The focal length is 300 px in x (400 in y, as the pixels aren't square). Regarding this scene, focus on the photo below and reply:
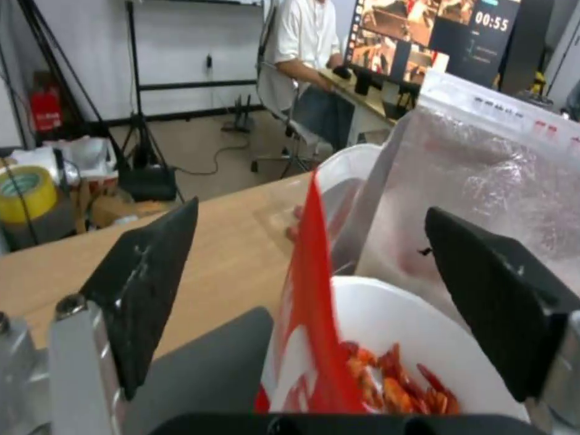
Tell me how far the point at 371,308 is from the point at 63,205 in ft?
2.637

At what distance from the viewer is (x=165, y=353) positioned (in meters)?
0.433

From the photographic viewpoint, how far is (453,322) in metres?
0.352

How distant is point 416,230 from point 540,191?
13.3 cm

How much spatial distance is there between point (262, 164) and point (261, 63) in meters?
0.728

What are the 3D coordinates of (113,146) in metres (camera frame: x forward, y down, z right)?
(2.038, -0.366, -1.210)

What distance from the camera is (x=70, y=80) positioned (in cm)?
230.3

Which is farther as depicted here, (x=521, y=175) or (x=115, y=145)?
(x=115, y=145)

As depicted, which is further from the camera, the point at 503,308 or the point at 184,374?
the point at 184,374

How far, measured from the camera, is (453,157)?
35.8 cm

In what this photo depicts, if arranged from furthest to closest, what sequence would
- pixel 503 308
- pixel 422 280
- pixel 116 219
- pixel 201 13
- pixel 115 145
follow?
pixel 201 13 → pixel 115 145 → pixel 116 219 → pixel 422 280 → pixel 503 308

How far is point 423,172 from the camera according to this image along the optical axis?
37.6cm

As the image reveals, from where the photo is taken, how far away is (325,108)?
76.95 inches

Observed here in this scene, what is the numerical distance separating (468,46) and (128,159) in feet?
6.492

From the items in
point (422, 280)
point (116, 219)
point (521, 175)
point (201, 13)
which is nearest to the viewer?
point (521, 175)

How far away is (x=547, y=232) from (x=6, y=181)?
1.064 meters

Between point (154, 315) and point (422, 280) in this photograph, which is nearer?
point (154, 315)

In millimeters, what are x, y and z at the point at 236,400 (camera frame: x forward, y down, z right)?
(408, 188, -73)

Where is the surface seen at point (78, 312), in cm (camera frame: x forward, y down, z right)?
(7.3, 1.8, -5.3)

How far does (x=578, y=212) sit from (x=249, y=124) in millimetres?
2961

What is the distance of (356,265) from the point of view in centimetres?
44.8

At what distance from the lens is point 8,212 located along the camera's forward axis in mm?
690

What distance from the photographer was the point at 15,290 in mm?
455
